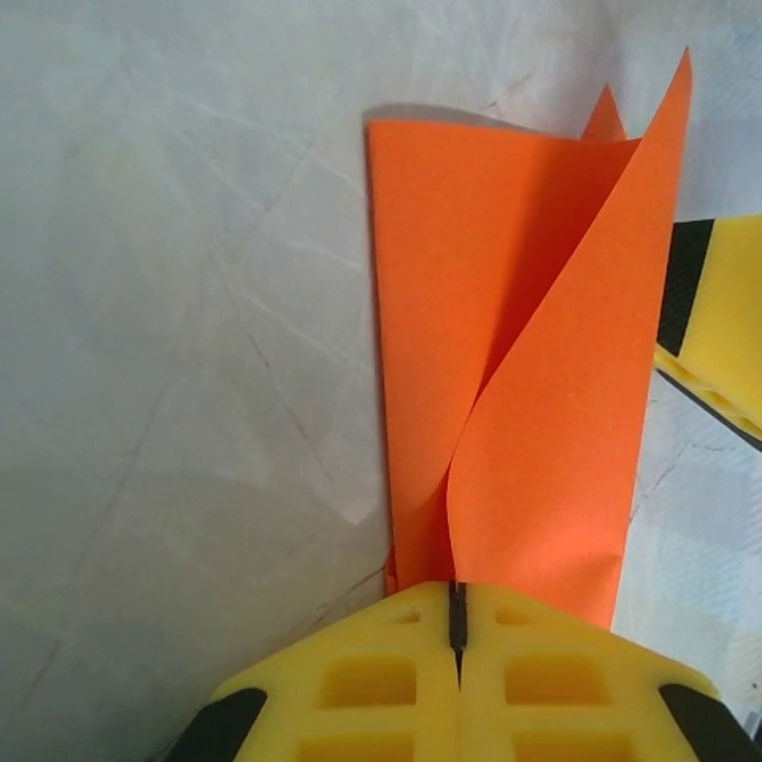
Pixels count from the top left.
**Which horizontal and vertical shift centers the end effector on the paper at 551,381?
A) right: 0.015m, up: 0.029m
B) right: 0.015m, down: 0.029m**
A)

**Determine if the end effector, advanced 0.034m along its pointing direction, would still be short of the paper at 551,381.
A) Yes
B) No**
B)

